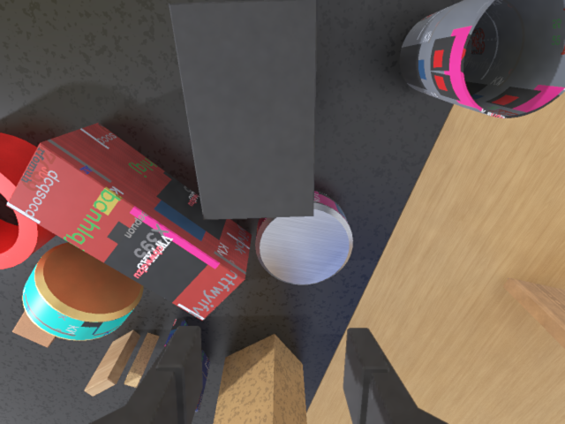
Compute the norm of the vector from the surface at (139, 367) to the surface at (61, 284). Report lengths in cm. Approximately 13.3 centimetres.
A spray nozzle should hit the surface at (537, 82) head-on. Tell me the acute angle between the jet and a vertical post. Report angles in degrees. Approximately 88 degrees.
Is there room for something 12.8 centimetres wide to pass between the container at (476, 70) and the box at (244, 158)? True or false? False.
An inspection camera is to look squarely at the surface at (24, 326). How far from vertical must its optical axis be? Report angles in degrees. Approximately 0 degrees.
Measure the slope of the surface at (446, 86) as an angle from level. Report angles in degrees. Approximately 88 degrees.
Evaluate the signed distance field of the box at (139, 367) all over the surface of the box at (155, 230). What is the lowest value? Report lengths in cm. Approximately 12.0 centimetres.
